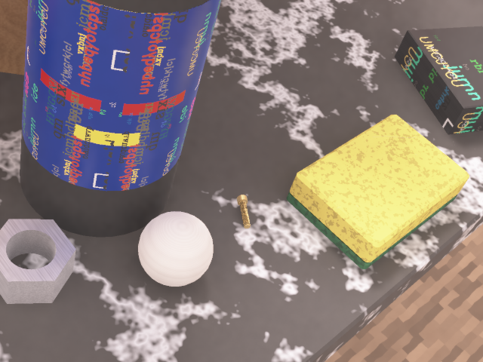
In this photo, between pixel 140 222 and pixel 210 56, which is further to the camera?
pixel 210 56

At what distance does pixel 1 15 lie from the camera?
1.565 feet

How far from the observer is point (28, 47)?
1.246 feet

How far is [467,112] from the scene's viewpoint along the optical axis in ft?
1.837

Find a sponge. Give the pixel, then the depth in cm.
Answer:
[376,189], 48.4 cm

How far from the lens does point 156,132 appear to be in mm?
393

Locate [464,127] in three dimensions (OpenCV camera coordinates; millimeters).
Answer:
(160, -38, 574)

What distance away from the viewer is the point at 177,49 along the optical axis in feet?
1.167

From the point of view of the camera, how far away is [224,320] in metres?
0.427

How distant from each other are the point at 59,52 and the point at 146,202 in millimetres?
111

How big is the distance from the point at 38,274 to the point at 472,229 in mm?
296

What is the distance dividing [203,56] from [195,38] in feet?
0.076

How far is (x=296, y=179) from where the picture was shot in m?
0.479

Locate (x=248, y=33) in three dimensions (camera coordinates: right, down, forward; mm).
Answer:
(5, -110, 597)

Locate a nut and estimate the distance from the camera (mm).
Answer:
(39, 243), 419 mm

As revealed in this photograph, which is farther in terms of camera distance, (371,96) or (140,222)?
(371,96)

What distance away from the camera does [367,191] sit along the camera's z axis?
0.480 metres

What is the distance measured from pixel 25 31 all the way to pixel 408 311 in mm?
1010

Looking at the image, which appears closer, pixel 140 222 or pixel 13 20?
pixel 140 222
